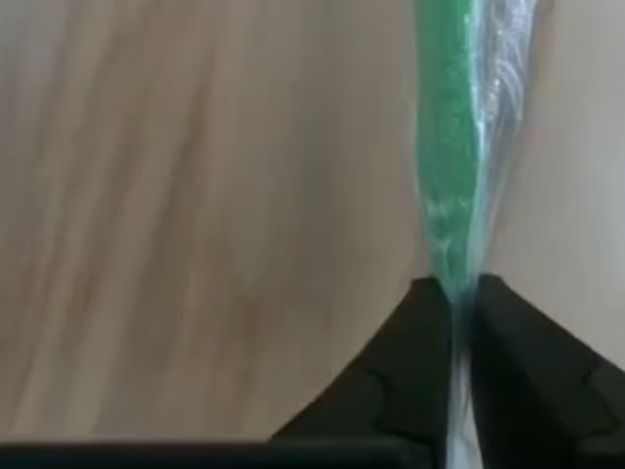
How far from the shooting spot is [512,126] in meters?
0.12

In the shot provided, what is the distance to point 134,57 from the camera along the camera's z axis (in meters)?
0.10

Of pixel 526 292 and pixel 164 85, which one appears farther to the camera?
pixel 526 292

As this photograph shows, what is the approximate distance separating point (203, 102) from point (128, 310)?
0.04 metres

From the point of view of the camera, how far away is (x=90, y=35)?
103mm

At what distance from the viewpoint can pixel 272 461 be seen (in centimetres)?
3.6

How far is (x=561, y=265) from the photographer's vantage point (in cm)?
13.1

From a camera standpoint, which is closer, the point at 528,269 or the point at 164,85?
the point at 164,85

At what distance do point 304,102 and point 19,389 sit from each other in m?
0.07

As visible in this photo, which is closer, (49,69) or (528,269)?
(49,69)

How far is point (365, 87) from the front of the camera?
0.11m

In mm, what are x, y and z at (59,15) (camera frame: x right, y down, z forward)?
(-37, -33, 101)

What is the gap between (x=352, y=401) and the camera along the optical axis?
6.6cm

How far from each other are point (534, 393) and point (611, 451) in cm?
1.4

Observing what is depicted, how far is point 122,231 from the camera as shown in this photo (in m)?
0.11

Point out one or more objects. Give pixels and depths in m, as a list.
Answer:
- wrapped green toothbrush (452, 83): 0.107 m

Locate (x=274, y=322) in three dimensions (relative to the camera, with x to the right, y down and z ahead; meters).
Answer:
(-0.006, 0.015, 0.119)

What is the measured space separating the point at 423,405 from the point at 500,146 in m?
0.07
